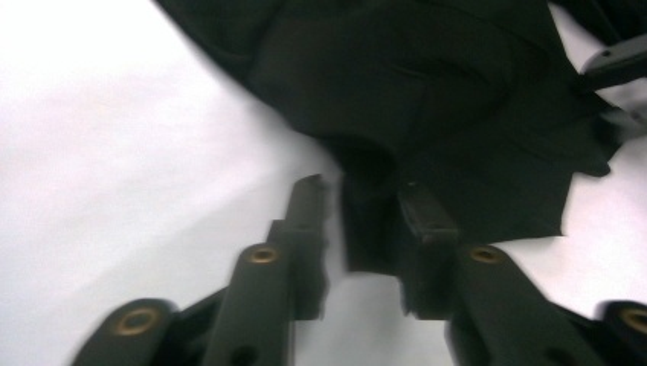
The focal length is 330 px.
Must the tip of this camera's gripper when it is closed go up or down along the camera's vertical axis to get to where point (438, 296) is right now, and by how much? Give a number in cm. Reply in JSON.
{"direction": "down", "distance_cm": 1.8}

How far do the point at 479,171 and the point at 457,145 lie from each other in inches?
0.51

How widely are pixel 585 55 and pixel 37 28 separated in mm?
264

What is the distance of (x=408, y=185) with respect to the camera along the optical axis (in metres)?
0.10

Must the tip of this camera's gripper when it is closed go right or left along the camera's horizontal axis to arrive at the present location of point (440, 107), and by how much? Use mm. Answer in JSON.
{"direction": "right", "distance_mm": 35}

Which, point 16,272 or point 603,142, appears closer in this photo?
point 16,272

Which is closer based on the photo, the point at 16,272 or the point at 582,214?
the point at 16,272

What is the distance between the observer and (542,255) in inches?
4.93

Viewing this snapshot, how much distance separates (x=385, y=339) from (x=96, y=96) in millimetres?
128

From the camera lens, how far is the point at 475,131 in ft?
0.44

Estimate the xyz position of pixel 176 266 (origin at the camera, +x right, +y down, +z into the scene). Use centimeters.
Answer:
(-4.5, 2.5, 10.0)

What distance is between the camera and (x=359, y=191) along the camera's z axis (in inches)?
3.89

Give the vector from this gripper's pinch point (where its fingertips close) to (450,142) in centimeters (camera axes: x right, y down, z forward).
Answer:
(3.9, -2.3, 1.4)

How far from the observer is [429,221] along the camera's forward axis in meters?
0.07

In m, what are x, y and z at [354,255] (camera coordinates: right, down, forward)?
(0.009, 0.021, 0.097)

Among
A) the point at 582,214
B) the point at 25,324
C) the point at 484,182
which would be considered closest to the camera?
the point at 25,324

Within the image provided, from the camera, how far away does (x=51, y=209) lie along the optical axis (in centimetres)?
9.8

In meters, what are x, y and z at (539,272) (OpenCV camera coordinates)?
(0.079, 0.033, 0.121)

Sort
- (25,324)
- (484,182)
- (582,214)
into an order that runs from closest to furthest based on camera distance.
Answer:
(25,324)
(484,182)
(582,214)

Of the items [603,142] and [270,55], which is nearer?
[270,55]

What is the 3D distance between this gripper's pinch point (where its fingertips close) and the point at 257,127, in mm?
46

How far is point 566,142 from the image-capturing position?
0.15 m

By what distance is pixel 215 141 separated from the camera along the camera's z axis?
11.9 cm

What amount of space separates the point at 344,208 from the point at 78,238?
0.259ft

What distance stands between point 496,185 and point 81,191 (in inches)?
5.57

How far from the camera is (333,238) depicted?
0.10 m

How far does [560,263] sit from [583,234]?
2.0 cm
